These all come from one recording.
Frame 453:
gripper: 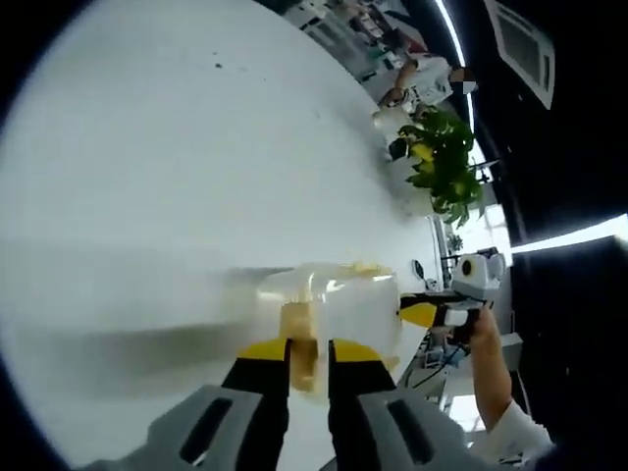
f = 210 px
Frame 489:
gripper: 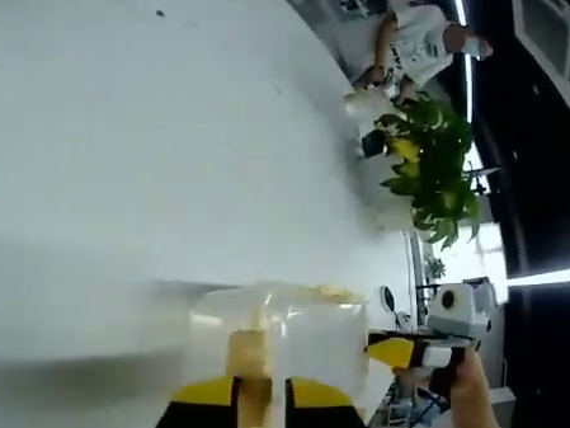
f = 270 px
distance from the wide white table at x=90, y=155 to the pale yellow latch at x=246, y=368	148 millimeters
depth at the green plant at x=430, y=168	506 millimeters
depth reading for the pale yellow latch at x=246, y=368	103 millimeters
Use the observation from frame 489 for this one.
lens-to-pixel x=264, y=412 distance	94 millimeters
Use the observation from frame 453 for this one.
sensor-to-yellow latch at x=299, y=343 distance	111 millimeters
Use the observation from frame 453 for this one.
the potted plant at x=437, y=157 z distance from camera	433 millimeters
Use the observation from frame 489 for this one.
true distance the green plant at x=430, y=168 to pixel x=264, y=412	555 millimeters
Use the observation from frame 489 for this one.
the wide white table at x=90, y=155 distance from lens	128 millimeters
